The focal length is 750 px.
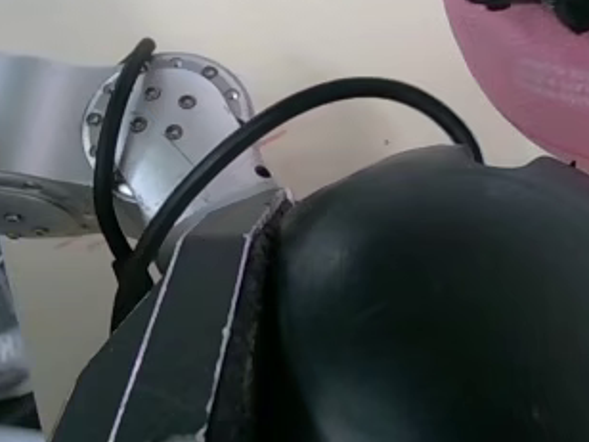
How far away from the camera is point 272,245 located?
80 mm

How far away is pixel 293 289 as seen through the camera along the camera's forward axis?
0.238ft

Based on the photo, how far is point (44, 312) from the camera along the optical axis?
344mm

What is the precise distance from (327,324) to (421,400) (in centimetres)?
1.1

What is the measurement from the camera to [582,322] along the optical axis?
63mm

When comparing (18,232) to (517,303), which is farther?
(18,232)

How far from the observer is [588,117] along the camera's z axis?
219 millimetres

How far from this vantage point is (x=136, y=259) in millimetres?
223

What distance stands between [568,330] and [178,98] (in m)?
0.210

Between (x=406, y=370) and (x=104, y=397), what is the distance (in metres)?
0.025

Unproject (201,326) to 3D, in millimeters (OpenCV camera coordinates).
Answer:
(-8, 9, 67)

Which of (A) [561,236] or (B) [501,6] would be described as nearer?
(A) [561,236]

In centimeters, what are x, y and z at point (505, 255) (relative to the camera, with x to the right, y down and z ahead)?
(1.9, 0.3, 6.6)

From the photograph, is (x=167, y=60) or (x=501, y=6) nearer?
(x=501, y=6)

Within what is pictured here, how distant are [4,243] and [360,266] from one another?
0.339 meters

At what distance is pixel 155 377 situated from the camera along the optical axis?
0.064 meters

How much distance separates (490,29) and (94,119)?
0.136 metres

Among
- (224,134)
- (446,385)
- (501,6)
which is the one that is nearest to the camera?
(446,385)

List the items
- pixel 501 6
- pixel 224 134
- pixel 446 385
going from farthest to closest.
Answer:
pixel 224 134 > pixel 501 6 > pixel 446 385

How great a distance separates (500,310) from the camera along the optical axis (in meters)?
0.063

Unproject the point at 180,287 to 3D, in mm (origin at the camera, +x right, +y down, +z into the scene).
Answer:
(-10, 6, 72)

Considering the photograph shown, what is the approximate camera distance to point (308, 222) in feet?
0.255

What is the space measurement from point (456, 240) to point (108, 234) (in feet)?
0.657
